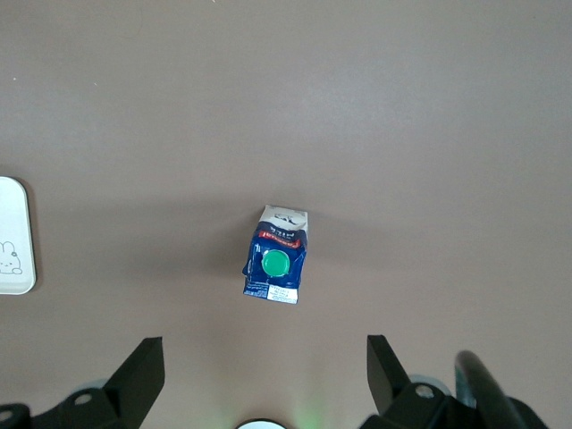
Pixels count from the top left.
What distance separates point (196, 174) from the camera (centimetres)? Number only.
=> 60.8
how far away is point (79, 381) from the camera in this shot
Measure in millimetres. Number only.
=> 695
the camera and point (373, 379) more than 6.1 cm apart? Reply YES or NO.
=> YES
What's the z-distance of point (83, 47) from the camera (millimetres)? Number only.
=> 569
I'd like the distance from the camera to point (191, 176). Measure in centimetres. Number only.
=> 60.9
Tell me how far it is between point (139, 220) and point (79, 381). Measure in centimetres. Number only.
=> 36.8
